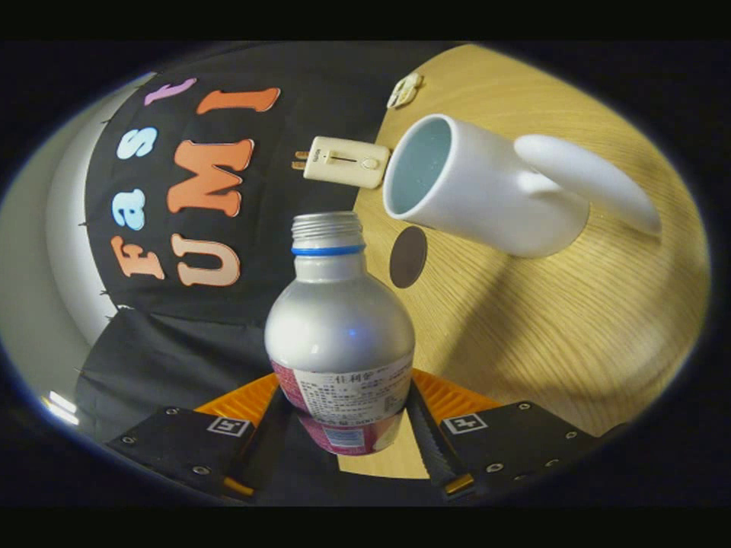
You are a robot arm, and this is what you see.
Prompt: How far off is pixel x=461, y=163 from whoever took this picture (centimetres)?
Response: Somewhere near 8.5 cm.

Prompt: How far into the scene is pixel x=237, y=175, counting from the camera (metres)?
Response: Roughly 0.703 m from the viewpoint.

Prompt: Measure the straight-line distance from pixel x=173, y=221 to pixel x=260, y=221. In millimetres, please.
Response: Looks like 366 mm.

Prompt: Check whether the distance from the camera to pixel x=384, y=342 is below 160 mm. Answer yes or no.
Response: yes

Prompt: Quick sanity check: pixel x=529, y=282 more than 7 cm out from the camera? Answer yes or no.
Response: yes

